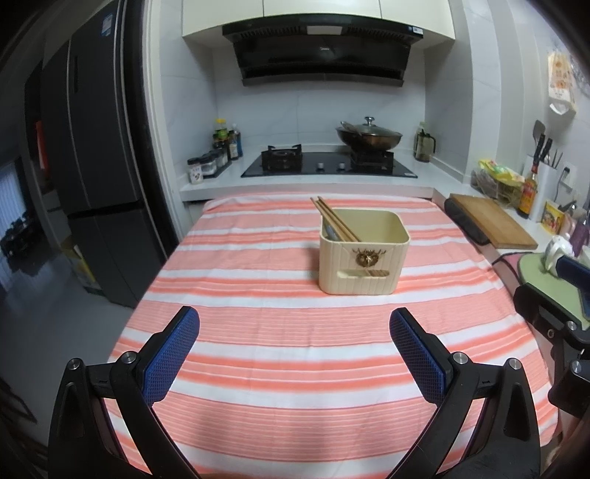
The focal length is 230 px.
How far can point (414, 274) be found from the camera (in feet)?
1.480

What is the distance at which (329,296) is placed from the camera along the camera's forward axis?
0.423 m

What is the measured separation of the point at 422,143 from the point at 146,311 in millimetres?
1434

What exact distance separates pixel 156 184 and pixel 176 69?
0.514 meters

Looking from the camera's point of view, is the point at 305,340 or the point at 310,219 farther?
the point at 310,219

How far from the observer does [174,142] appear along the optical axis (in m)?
0.757

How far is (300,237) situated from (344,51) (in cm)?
97.2

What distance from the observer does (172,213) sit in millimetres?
827

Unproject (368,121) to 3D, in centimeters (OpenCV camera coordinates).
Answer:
(35.4, -57.3, 91.3)

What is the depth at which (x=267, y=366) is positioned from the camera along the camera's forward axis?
310 mm

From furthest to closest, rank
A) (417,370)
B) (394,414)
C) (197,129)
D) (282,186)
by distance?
1. (197,129)
2. (282,186)
3. (394,414)
4. (417,370)

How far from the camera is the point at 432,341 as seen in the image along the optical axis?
0.073m

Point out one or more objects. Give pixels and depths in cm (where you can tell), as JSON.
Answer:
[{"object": "wooden cutting board", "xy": [490, 221]}, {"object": "striped cloth", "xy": [295, 350], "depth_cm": 33.3}]

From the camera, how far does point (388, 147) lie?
897 millimetres

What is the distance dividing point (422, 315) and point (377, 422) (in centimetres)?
21.9

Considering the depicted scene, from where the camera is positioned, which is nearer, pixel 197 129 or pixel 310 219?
pixel 310 219

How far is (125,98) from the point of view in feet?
1.784

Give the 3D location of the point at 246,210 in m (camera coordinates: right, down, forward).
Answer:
(-0.154, -0.112, 0.749)
